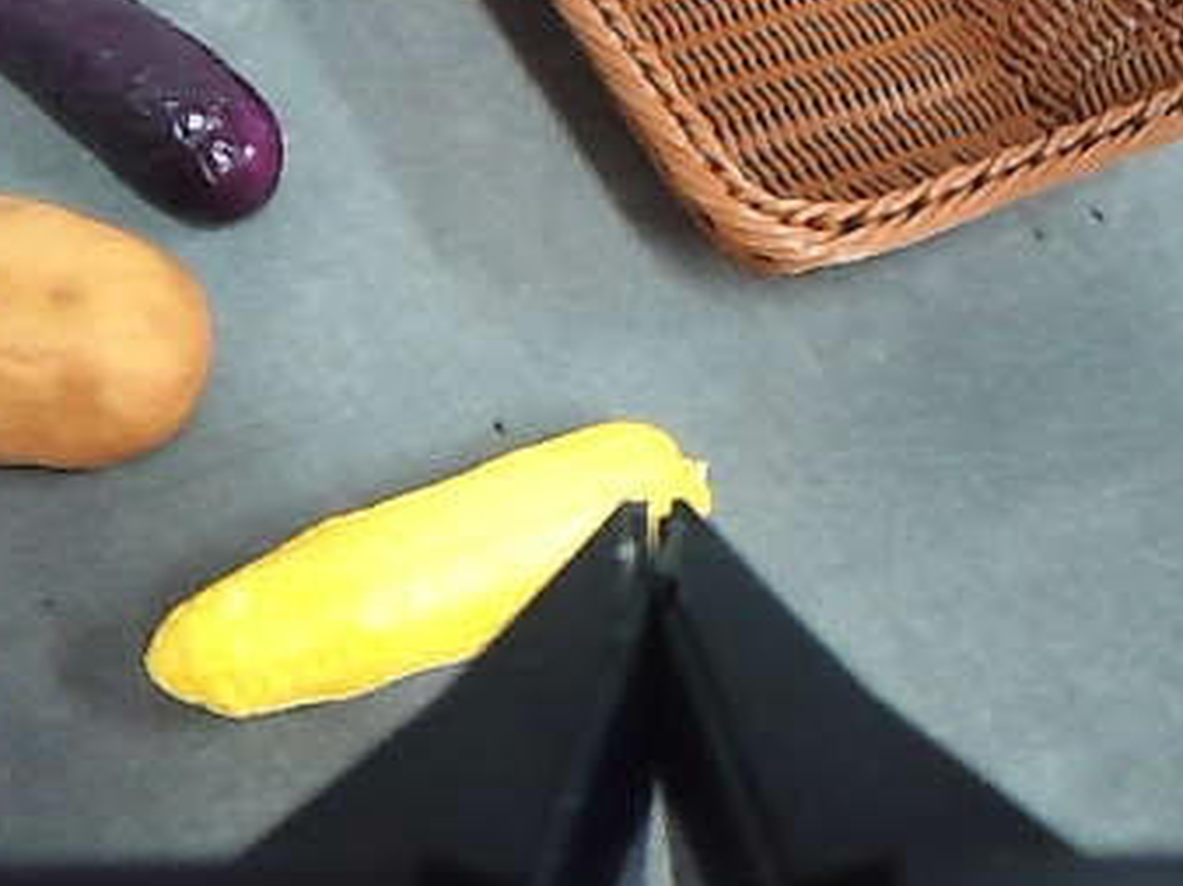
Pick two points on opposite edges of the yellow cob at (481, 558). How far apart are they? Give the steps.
Physical size ≈ 13.5 cm
Endpoints: (153, 679), (705, 476)
Apparent size = √((705 - 153)² + (679 - 476)²) = 588 px
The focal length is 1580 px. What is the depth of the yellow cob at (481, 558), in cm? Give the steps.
Depth = focal length × physical size / apparent size = 1580 × 13.5 / 588 = 36.3 cm
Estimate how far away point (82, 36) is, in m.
0.44
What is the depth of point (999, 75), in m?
0.54
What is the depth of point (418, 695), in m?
0.38
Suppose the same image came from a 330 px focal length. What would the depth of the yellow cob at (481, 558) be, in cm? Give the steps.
Depth = focal length × physical size / apparent size = 330 × 13.5 / 588 = 7.6 cm
